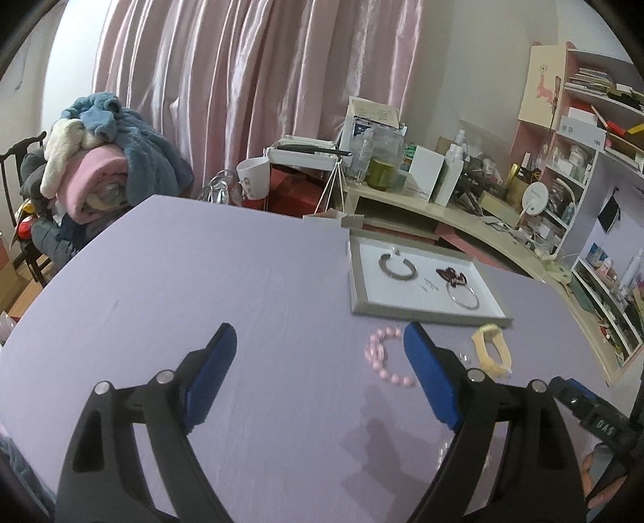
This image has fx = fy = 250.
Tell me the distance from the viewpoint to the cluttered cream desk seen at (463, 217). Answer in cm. about 83 centimeters
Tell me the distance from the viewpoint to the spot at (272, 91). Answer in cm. about 85 centimeters
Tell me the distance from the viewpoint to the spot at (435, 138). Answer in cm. about 100 centimeters
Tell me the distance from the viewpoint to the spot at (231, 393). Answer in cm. about 20 centimeters
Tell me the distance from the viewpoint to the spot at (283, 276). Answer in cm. about 35 centimeters
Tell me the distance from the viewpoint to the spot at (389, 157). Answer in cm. about 78 centimeters
